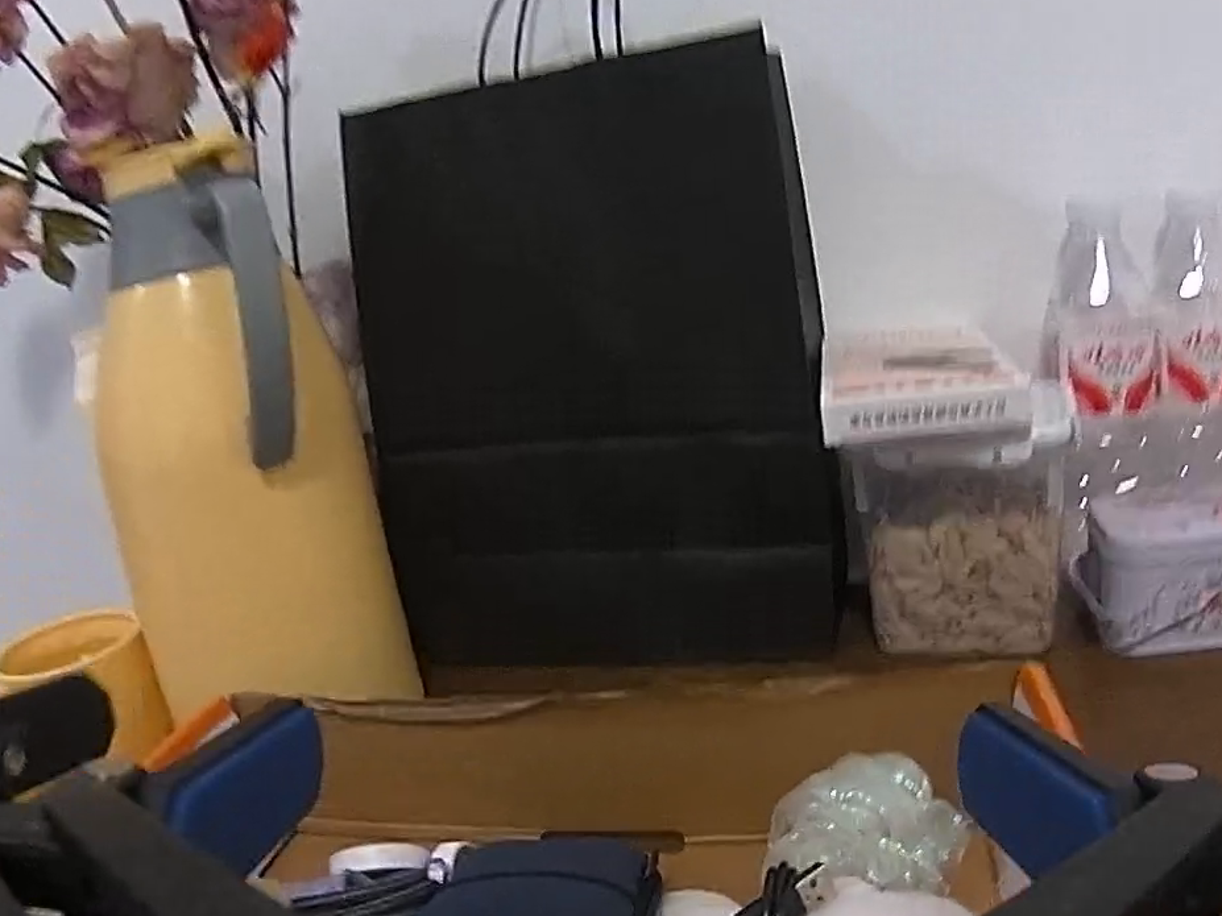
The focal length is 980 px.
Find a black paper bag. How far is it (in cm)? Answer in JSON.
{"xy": [585, 273], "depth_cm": 50.4}
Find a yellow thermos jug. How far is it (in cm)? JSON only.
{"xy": [233, 463], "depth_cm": 41.9}
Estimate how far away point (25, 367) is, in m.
0.759
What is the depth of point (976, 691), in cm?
33.4
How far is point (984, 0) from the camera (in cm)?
50.5
